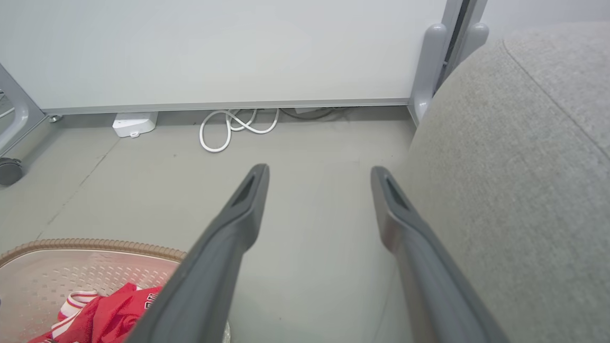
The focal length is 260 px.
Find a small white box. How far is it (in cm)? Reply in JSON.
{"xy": [135, 125], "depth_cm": 64.7}
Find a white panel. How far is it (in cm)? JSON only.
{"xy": [223, 35], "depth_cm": 49.2}
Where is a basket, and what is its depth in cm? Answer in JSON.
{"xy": [90, 246], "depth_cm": 28.9}
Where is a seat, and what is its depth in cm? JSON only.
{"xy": [540, 183], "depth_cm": 13.6}
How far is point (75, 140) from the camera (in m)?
0.65
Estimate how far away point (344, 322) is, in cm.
36.3
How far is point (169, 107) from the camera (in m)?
0.61
